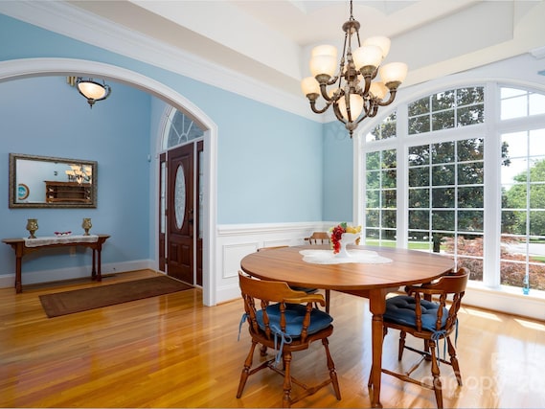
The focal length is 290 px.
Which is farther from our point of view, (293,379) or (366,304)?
(366,304)

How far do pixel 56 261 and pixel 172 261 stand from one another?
183 centimetres

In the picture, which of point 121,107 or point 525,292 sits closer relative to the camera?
point 525,292

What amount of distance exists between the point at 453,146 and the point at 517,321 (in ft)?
7.15

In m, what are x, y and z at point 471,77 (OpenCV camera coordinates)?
(2.51, -1.61, 3.54)

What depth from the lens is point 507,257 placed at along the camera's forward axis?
3.38 metres

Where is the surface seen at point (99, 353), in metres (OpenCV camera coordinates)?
(-1.45, 1.25, 2.48)

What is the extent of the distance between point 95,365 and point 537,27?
5021 millimetres

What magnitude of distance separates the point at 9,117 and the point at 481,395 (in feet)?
21.4

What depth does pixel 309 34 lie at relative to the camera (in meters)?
3.71

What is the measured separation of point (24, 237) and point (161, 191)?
7.05ft

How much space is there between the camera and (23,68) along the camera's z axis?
2.39 meters

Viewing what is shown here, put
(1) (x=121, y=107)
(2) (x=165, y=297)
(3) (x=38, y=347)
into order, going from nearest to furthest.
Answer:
(3) (x=38, y=347)
(2) (x=165, y=297)
(1) (x=121, y=107)

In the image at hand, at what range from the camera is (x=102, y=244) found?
5085mm

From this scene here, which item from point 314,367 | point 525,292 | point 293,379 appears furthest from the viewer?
point 525,292

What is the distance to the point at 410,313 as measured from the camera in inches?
73.8

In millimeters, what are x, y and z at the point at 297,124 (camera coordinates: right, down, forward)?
(416, -1311, 4733)

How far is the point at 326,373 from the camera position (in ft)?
6.93

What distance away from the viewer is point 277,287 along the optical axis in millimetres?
1568

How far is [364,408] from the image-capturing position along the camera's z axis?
1.72 meters

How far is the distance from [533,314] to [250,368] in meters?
3.20

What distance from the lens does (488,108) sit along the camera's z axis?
136 inches
